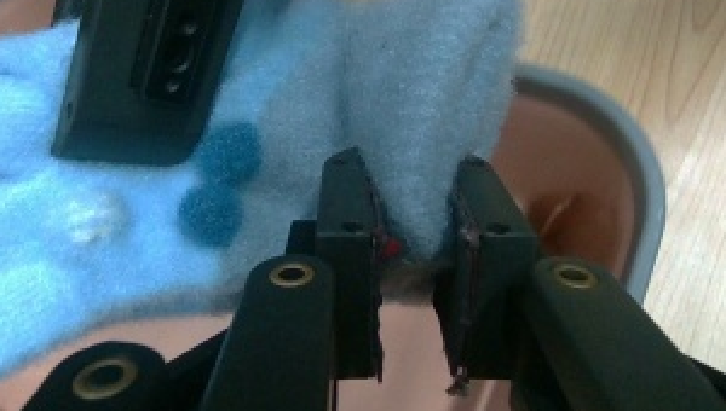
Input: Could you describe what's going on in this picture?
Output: A black two-fingered gripper is holding or closing around a piece of fuzzy light blue fabric with darker blue dots. Below the fabric is a pinkish-brown container with a grey rim, resting on a light wood-grain surface. Another black device part is visible at the upper left, over the fabric.
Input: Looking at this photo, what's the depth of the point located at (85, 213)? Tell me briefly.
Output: Around 10.3 cm.
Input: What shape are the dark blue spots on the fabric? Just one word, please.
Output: Round
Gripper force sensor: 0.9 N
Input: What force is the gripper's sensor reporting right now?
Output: The gripper force sensor reads 0.9 N.
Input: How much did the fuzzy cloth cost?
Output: Can't tell from the photo.
